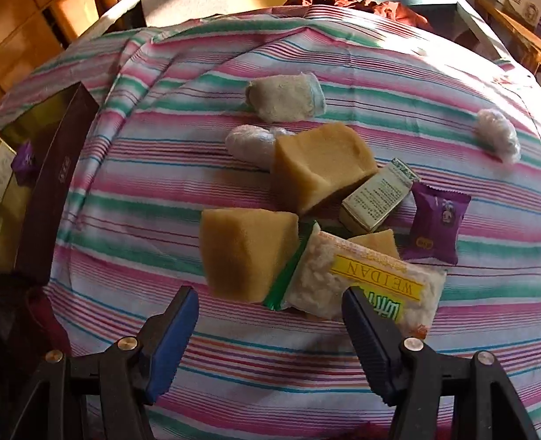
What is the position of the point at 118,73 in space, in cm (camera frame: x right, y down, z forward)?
(-23.0, -22.2, 31.7)

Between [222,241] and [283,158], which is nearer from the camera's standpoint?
[222,241]

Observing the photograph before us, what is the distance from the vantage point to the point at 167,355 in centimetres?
7.9

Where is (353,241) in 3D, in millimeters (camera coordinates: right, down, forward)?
(57, 15, 180)

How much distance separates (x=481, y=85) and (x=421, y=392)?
18.30 inches

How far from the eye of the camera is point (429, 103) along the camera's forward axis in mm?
277

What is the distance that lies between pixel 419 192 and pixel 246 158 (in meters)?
0.150

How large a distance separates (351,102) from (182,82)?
22.0cm

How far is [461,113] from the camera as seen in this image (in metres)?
0.269

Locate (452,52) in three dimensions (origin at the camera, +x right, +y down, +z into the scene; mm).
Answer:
(316, -289, 321)

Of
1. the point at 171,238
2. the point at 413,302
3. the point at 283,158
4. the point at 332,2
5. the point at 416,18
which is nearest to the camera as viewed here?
the point at 413,302

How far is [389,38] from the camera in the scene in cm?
32.4

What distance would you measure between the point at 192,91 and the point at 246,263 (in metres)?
0.248

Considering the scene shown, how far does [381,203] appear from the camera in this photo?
0.196m

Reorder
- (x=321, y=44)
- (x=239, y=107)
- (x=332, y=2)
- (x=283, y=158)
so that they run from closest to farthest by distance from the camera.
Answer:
(x=283, y=158), (x=239, y=107), (x=321, y=44), (x=332, y=2)

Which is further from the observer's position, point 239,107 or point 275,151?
point 239,107

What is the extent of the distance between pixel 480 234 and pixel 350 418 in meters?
0.205

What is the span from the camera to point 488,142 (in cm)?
24.7

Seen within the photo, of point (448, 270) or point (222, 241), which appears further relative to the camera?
point (448, 270)

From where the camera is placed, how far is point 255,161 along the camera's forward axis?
0.763 feet

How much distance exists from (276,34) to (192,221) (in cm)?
28.8

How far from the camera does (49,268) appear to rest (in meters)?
0.222

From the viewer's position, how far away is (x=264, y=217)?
0.161m
